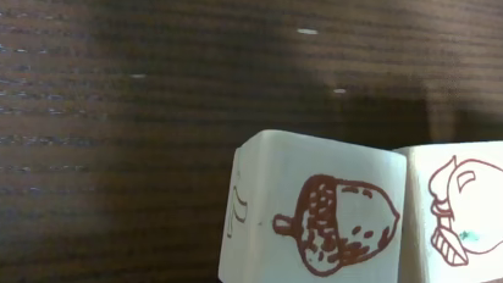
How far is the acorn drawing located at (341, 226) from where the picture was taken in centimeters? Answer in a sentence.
The picture puts the acorn drawing located at (341, 226) at a depth of 7 cm.
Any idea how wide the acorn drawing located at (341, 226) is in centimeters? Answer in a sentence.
The acorn drawing located at (341, 226) has a width of 2 cm.
